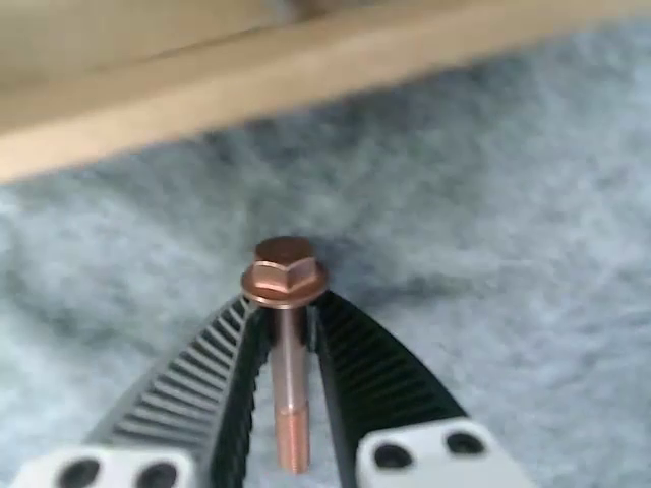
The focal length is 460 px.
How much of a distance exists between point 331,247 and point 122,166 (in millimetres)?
51

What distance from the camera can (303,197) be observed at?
0.344 ft

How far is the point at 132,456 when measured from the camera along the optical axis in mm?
70

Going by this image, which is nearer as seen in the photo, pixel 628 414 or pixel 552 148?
pixel 552 148

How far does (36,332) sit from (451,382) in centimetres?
11.6

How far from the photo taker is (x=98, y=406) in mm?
141

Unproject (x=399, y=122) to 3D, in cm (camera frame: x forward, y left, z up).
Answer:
(9.6, -1.6, 2.6)

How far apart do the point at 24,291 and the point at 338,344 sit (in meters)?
0.083

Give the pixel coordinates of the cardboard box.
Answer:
(203,102)

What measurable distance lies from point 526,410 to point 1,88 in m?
0.156

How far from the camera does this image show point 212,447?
0.248ft

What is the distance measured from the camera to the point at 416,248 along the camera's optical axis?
109mm

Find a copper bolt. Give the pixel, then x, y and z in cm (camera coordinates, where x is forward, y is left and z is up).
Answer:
(286, 272), at (10.5, 0.9, -0.6)

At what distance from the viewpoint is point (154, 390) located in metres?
0.087

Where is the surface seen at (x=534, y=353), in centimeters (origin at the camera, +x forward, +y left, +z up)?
(12.3, -5.6, -2.8)

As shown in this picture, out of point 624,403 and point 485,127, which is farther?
point 624,403

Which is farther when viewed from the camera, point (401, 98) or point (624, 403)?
point (624, 403)

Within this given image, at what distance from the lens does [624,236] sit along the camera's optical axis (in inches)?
4.12

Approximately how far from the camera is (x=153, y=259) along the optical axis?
11.4 cm
